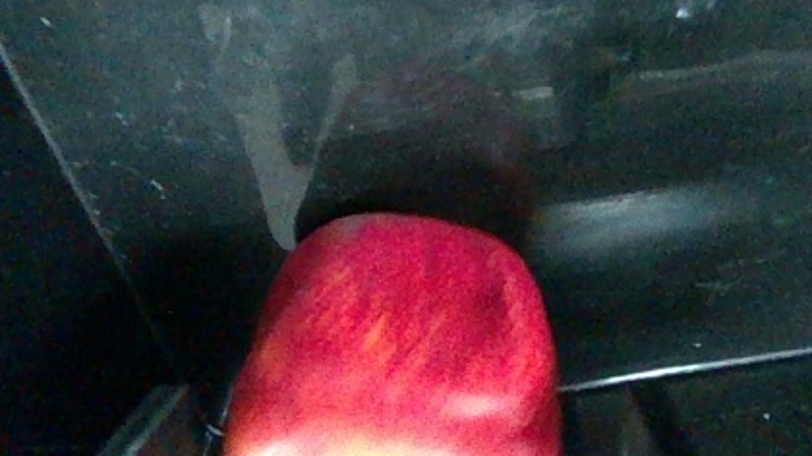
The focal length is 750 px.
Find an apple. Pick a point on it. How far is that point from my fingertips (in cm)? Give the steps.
Where the fingertips would meet: pixel (413, 401), depth ≈ 16.4 cm
Apple: pixel (391, 439), depth ≈ 13.5 cm
Ahead = object depth - fingertip depth = 13.5 - 16.4 = -2.9 cm
Right of the fingertips ≈ -0.2 cm
Down from the fingertips ≈ -0.4 cm
Straight-line distance = sqrt(ahead^2 + right^2 + down^2) = sqrt((-2.9)^2 + (-0.2)^2 + (-0.4)^2) = 2.9 cm
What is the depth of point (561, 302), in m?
0.196
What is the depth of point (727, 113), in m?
0.169
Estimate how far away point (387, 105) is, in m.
0.169
